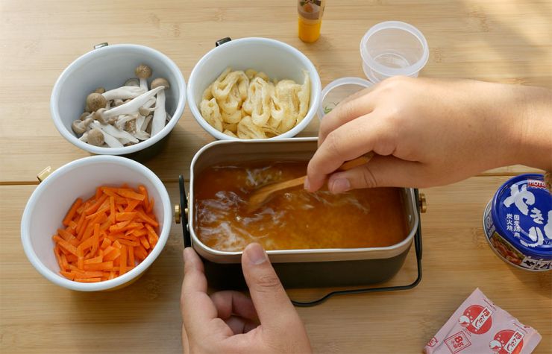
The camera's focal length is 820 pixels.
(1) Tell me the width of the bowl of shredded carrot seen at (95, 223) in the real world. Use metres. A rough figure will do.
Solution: 0.12 m.
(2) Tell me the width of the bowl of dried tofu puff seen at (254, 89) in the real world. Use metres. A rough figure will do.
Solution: 0.11 m.
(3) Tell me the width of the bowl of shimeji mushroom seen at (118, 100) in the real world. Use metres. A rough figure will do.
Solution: 0.11 m.
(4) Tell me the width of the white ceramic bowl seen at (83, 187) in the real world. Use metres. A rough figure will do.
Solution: 0.11 m.
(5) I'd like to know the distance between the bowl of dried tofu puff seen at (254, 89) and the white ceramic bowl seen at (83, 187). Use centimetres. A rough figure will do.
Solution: 16 cm.
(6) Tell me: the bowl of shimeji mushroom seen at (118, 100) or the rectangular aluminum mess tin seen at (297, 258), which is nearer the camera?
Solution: The rectangular aluminum mess tin.
